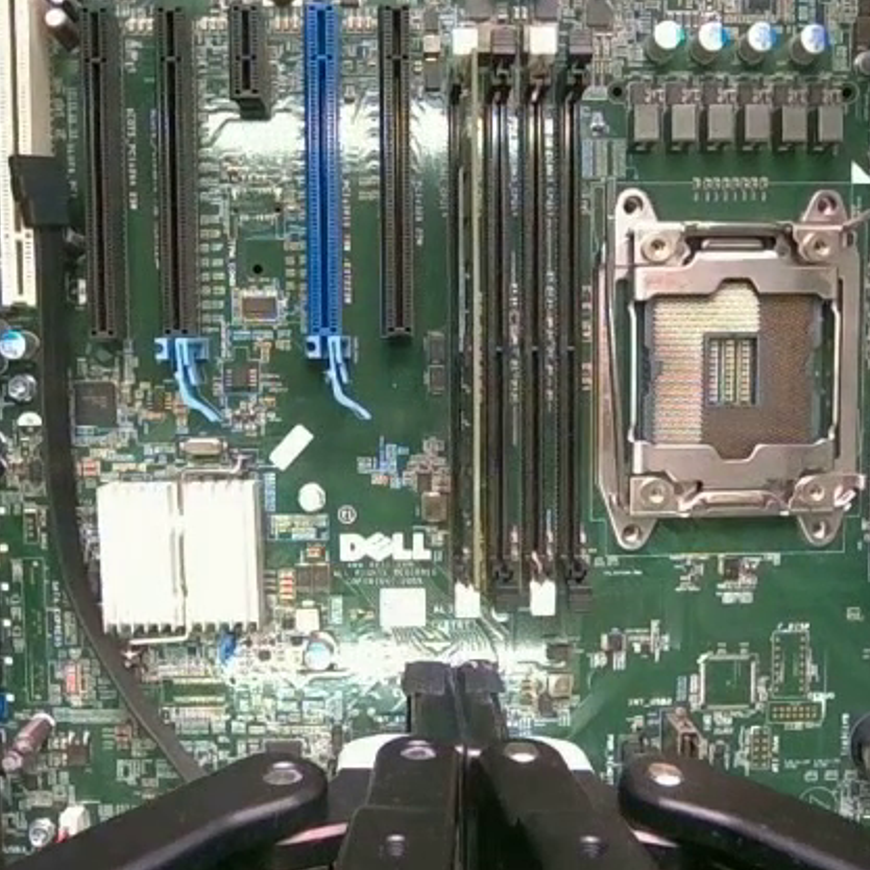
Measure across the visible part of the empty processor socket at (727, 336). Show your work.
Actual size: about 8.3 cm
Edge pixels: (726, 224), (731, 516)
Apparent size = sqrt((731 - 726)^2 + (516 - 224)^2) = 292 px
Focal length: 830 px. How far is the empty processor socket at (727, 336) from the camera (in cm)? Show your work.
Distance = focal length * actual size / apparent size = 830 * 8.3 / 292 = 23.6 cm
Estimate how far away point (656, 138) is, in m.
0.227
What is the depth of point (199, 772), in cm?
23.1
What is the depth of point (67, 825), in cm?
23.8
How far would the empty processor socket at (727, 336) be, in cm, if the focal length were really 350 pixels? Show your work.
Distance = focal length * actual size / apparent size = 350 * 8.3 / 292 = 9.9 cm
